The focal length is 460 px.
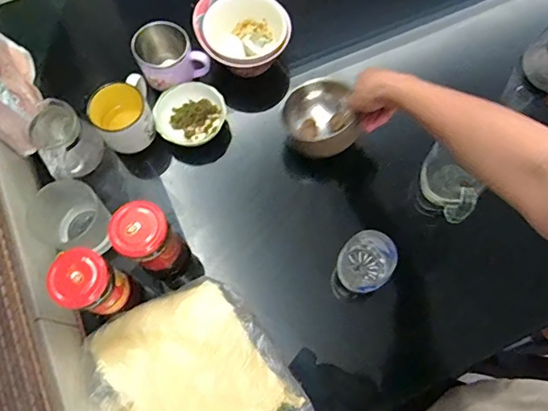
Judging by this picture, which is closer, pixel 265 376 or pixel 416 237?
pixel 265 376

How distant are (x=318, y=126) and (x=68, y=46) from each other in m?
0.54

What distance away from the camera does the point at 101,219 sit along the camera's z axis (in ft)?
2.17

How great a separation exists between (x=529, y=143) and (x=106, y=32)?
78.6 cm

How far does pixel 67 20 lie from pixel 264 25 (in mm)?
390

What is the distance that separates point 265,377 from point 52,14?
0.75 m

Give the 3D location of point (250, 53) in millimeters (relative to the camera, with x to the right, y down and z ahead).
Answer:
(-37, -238, 729)

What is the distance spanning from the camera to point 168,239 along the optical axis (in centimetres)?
57.5

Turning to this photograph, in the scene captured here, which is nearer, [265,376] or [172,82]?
[265,376]

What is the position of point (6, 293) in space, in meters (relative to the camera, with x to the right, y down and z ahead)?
(-0.290, 0.096, 0.514)

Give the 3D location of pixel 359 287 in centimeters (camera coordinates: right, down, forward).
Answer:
(11.2, 10.7, 60.1)

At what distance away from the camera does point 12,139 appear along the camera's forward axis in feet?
2.22

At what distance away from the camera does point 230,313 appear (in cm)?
60.1

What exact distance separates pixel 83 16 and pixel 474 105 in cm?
74.0

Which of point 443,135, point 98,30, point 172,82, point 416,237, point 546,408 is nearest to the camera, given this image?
point 443,135

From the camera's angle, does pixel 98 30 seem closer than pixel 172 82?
No

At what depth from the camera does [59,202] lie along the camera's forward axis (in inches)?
24.73

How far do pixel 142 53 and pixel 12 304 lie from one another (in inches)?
15.47

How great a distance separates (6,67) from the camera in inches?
27.29

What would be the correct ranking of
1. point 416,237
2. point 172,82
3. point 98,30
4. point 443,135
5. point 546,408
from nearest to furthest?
point 443,135 → point 546,408 → point 172,82 → point 416,237 → point 98,30

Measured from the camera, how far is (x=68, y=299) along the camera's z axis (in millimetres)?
519

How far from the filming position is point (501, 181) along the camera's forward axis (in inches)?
16.51

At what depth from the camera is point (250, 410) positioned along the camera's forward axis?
57.3cm
